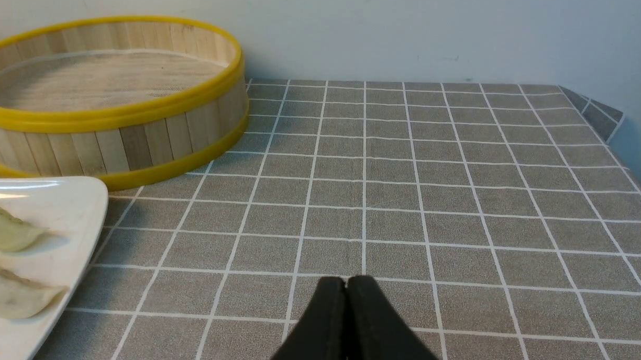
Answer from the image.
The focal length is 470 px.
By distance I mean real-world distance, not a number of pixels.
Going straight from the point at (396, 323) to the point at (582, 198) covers 34.2 cm.
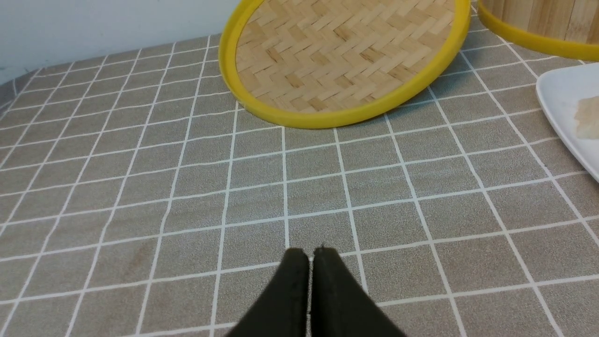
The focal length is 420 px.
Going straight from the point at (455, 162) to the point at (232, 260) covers 18.4 cm.
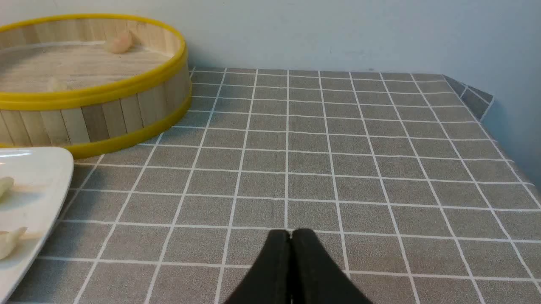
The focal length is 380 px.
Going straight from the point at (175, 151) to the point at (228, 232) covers 13.6 cm.
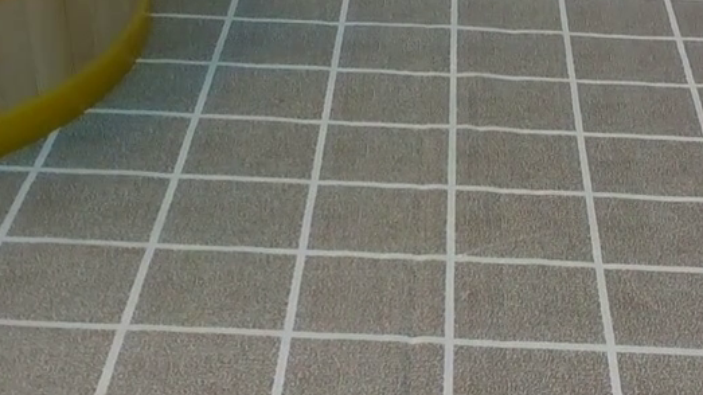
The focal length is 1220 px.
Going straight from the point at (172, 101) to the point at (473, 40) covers 12.2 cm.
